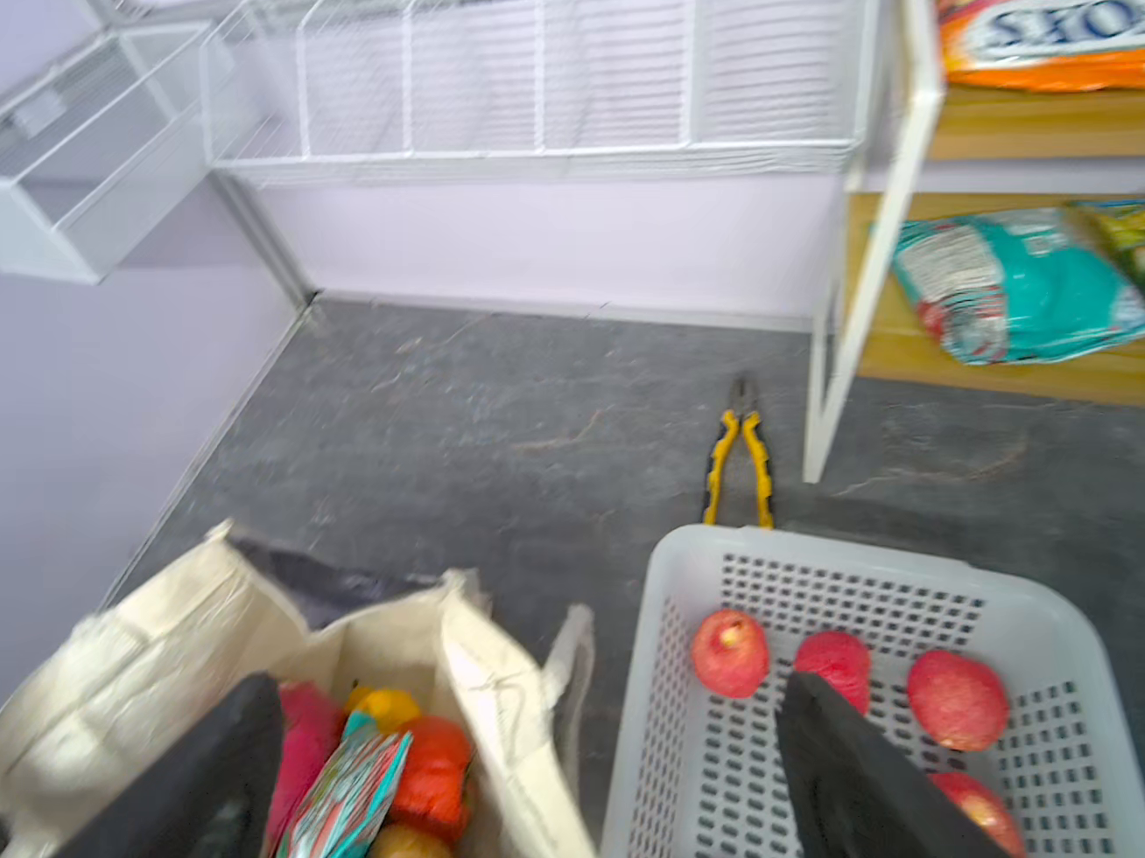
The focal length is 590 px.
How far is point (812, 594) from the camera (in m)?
0.43
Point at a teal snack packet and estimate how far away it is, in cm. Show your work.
Pixel: (1013, 294)
Opposite edges: (1022, 210), (1037, 362)
Apparent size = sqrt((1037 - 1022)^2 + (362 - 210)^2) = 153 px
Physical size ≈ 10.8 cm
Distance from the camera = focal length * physical size / apparent size = 590 * 10.8 / 153 = 41.6 cm
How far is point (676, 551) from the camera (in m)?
0.44
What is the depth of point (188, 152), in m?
0.60
